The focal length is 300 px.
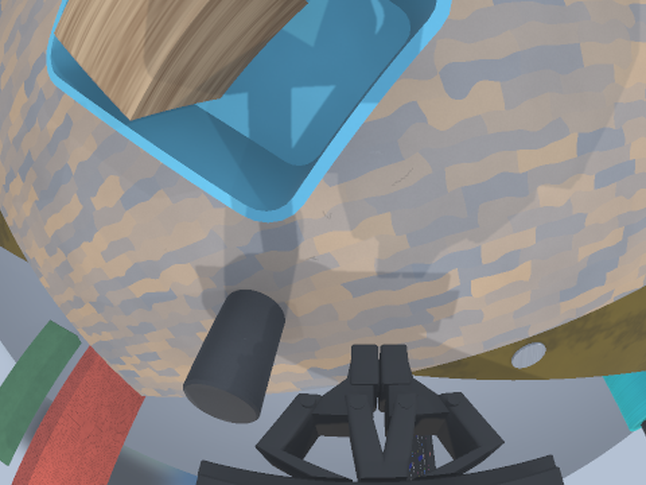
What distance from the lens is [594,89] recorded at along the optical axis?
2.73 inches

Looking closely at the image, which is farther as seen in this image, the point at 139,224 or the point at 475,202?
the point at 139,224

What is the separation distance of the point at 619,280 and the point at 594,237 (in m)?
0.05

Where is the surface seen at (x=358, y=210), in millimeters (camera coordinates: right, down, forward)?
(13, -12, 111)

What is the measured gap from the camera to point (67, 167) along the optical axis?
11.8 cm

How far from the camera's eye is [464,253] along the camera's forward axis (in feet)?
0.37

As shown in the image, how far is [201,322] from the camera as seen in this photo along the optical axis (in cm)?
15.7

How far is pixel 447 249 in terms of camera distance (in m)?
0.11

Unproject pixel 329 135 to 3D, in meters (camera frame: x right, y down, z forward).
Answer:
(0.001, -0.035, 0.095)

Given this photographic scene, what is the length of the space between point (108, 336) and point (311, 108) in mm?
225

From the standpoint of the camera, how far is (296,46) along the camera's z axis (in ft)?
0.27

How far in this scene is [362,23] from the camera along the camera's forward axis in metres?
0.07

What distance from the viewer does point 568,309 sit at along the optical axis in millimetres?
122

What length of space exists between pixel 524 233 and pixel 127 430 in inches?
76.82

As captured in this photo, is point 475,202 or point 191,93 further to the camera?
point 475,202

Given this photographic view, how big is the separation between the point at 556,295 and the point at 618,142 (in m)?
0.08

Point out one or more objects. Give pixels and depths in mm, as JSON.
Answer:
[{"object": "block", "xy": [168, 46], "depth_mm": 43}, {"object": "cylinder", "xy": [237, 359], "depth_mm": 104}, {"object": "tray", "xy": [276, 103], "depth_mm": 92}, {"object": "coin", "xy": [528, 354], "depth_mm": 142}]

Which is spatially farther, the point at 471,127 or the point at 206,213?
the point at 206,213
